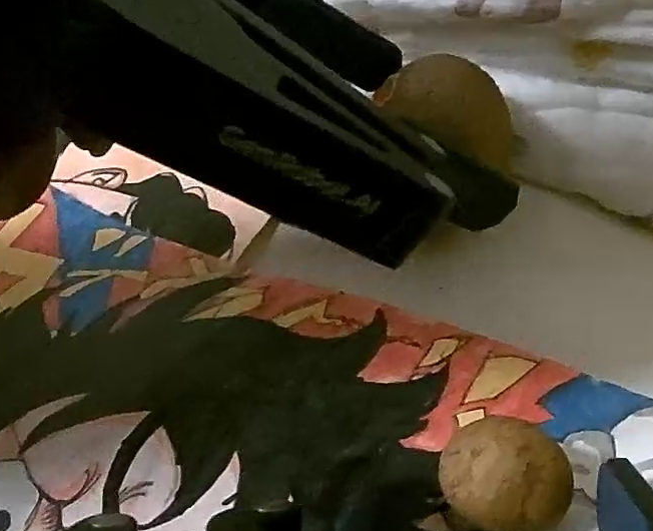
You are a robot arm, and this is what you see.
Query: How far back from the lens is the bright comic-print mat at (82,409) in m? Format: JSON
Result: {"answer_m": 0.197}
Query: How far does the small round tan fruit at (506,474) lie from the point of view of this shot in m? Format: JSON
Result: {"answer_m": 0.149}
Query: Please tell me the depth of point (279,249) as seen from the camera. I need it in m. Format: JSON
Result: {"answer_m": 0.246}
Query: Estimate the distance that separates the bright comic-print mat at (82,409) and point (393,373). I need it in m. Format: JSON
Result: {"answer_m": 0.086}
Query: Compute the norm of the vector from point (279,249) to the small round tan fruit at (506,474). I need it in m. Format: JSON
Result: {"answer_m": 0.121}
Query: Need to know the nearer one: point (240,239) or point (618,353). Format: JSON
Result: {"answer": "point (618,353)"}
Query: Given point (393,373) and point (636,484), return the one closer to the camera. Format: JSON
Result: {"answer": "point (636,484)"}
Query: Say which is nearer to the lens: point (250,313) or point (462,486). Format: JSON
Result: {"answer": "point (462,486)"}
